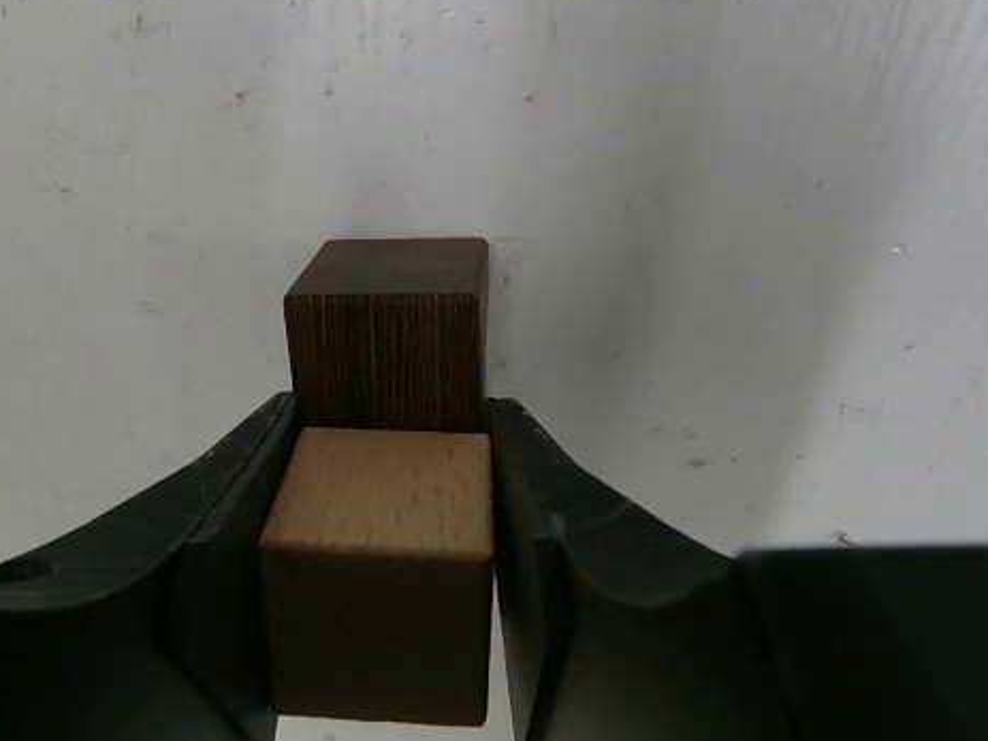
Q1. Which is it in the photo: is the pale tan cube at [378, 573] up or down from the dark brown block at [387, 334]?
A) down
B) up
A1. A

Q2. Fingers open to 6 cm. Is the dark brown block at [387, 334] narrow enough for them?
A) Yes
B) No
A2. A

